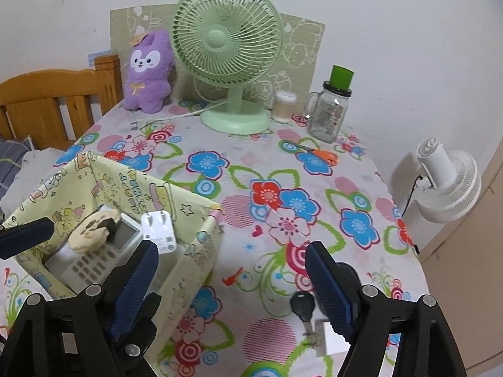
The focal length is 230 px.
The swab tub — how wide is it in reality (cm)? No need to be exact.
6
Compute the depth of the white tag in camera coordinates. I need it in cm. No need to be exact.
18
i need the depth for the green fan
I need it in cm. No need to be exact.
33
